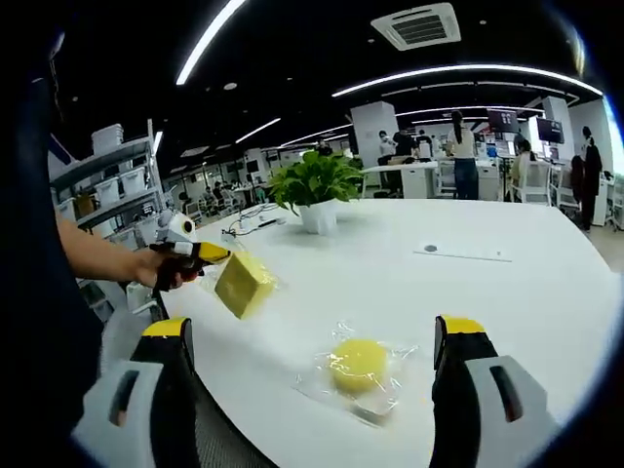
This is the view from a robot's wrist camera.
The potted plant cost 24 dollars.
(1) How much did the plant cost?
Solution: 24 dollars
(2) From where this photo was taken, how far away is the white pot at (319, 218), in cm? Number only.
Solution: 79.0
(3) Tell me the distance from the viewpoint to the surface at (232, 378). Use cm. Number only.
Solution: 25.3
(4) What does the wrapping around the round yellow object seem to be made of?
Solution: It seems to be made of clear plastic.
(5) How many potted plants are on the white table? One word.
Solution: One
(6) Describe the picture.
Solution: A gripper faces a white table in a busy office, with a potted plant, a square yellow object, and a round yellow object in clear wrapping, while a hand reaches in from the left.
